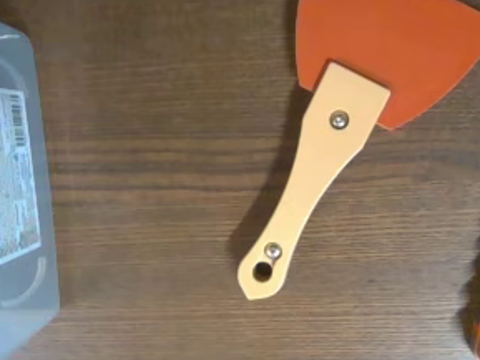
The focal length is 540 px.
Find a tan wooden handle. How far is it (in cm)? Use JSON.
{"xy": [349, 102], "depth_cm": 27.1}
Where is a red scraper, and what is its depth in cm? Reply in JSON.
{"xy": [392, 40], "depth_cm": 26.8}
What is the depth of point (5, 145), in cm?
25.6
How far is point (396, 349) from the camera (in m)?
0.300
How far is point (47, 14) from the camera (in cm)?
29.4
